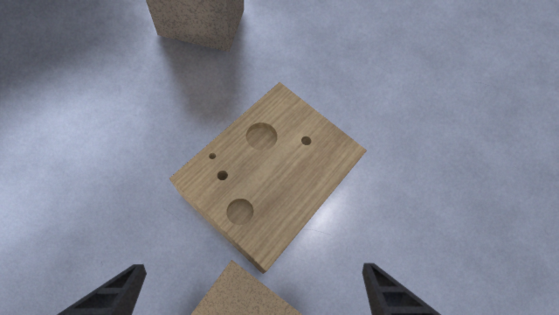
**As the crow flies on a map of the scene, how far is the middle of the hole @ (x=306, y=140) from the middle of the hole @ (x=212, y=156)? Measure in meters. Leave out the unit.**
0.073

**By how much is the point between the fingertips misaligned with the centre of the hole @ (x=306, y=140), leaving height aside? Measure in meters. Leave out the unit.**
0.107

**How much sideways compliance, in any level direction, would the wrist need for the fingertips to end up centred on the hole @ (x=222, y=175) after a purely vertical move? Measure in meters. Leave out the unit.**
0.071

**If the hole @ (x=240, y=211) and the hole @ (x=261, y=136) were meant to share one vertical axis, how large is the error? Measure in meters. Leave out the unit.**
0.061

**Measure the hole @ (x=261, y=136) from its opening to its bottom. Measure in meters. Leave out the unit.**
0.009

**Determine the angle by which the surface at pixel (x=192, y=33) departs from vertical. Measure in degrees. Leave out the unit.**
0

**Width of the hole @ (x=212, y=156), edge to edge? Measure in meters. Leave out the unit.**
0.005

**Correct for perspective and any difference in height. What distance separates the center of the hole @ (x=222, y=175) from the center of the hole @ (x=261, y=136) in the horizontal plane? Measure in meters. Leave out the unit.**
0.043

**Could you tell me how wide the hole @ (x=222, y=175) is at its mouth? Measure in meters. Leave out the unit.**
0.008

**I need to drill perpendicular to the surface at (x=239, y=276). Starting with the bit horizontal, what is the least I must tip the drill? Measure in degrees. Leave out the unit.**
90

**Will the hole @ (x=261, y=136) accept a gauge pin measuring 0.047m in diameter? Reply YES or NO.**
NO.

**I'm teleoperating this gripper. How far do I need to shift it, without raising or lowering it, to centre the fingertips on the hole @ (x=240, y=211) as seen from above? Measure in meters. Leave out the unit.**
0.042

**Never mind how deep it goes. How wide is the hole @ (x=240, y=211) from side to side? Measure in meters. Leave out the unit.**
0.019

